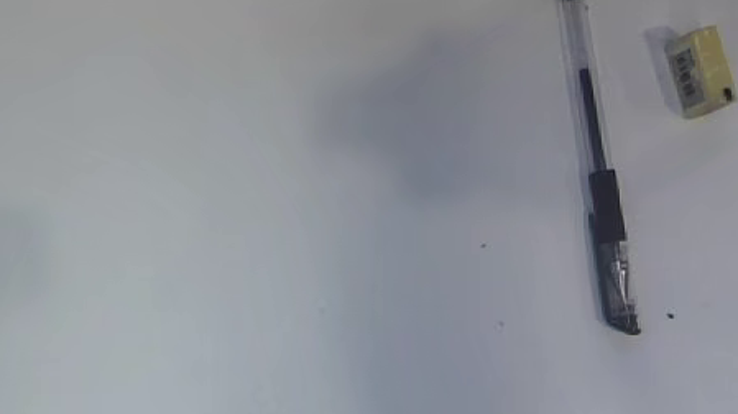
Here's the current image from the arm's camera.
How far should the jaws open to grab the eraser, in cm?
2.4
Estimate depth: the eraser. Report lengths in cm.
33.0
